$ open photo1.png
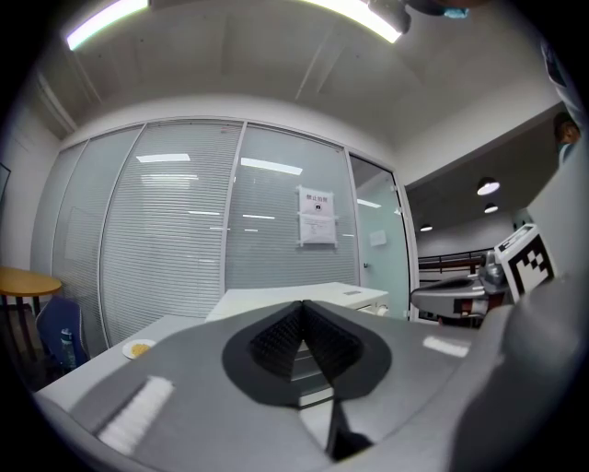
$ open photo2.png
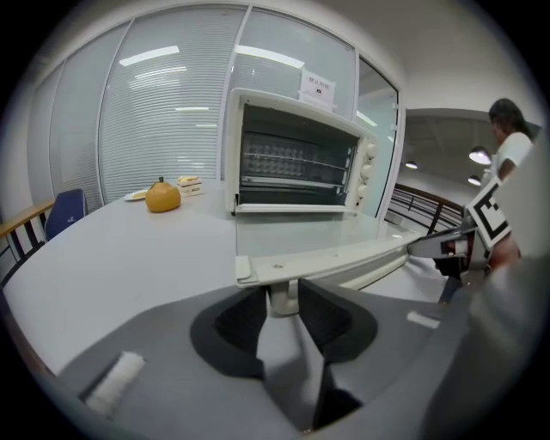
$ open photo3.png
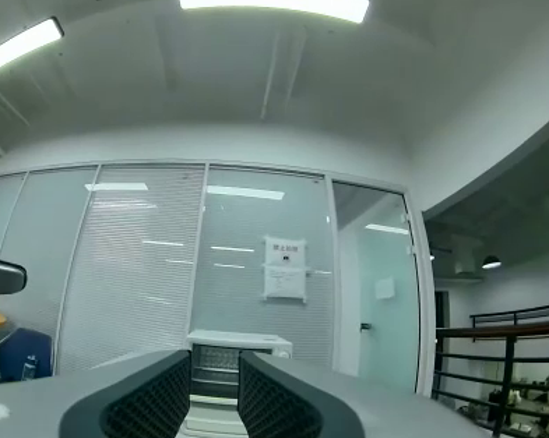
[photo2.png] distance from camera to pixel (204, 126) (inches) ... 26.3
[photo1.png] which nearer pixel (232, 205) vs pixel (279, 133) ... pixel (232, 205)
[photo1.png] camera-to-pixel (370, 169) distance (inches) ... 62.2
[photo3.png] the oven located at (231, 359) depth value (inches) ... 32.9
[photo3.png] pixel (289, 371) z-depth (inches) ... 3.1
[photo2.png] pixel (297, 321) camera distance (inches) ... 3.9
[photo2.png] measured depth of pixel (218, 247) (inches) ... 7.3
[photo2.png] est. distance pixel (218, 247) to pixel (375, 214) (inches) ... 81.5
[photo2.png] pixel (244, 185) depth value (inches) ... 11.9
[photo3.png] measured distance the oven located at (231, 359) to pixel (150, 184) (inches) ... 59.6
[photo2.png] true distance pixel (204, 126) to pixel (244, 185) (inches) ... 29.3
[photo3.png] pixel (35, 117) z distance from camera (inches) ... 63.7
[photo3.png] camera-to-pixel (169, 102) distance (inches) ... 78.9
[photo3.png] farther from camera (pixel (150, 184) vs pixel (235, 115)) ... pixel (235, 115)
